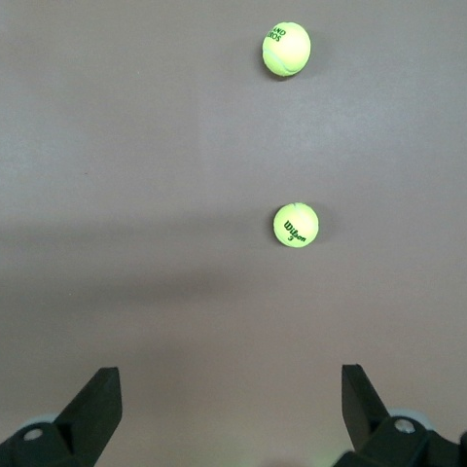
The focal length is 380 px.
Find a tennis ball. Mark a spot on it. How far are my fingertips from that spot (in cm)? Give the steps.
Where the fingertips would meet: at (231, 372), depth: about 16.4 cm
Tennis ball: at (287, 41), depth: about 50.0 cm
Ahead = object depth - fingertip depth = 50.0 - 16.4 = 33.6 cm
Right of the fingertips: about 5.3 cm
Down from the fingertips: about -31.9 cm
Distance = sqrt(ahead^2 + right^2 + down^2) = sqrt(33.6^2 + 5.3^2 + (-31.9)^2) = 46.6 cm
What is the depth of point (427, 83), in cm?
56.7
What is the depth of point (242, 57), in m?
0.563
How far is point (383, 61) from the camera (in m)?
0.562
